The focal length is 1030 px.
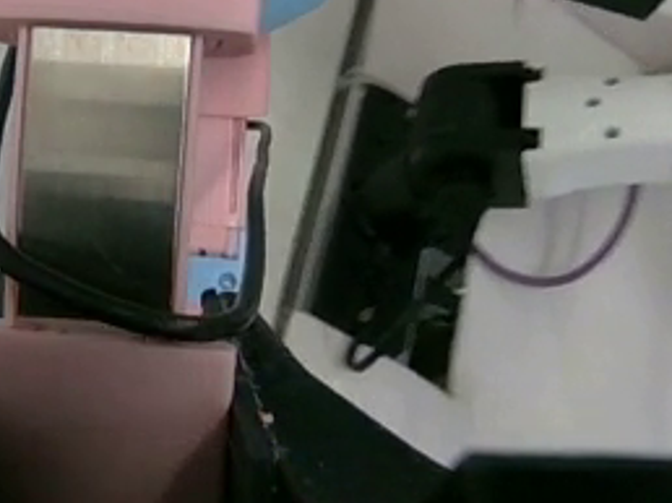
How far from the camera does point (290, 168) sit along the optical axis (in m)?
0.71

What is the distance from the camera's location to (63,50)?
0.10 metres

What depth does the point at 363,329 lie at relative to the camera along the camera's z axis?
2.249 feet

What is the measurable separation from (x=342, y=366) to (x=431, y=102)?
0.17m

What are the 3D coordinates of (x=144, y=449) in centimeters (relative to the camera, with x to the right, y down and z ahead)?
(-1.9, 1.9, 10.0)

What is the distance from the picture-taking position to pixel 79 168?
3.83 inches

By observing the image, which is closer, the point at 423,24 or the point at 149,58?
the point at 149,58

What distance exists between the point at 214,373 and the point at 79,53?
0.03 m

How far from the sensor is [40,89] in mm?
96

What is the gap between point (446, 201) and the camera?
63.4 centimetres

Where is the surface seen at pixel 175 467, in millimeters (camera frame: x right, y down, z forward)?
(-16, 21, 101)

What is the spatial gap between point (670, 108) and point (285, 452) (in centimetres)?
54.6

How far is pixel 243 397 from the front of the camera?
99 mm

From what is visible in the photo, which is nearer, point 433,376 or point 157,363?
point 157,363

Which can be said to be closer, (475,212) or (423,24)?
(475,212)

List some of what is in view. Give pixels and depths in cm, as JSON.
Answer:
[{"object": "metal slider", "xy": [100, 173], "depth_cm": 9.7}]

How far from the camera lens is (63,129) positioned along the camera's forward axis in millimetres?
97
